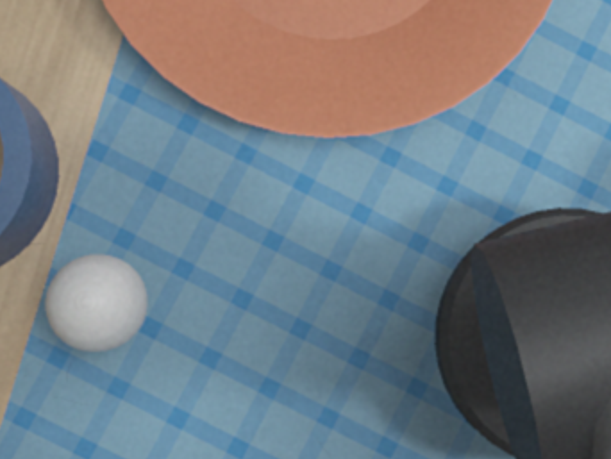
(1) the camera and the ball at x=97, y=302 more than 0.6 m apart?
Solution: Nope
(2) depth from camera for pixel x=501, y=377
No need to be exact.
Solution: Approximately 0.39 m
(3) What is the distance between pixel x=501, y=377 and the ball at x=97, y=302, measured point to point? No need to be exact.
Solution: Approximately 0.19 m
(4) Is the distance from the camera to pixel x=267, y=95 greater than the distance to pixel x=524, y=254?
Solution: Yep
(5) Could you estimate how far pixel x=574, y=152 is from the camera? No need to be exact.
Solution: Approximately 0.54 m
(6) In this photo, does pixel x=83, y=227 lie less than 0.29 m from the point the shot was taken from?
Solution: Nope
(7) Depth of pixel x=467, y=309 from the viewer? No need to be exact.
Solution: Approximately 0.50 m
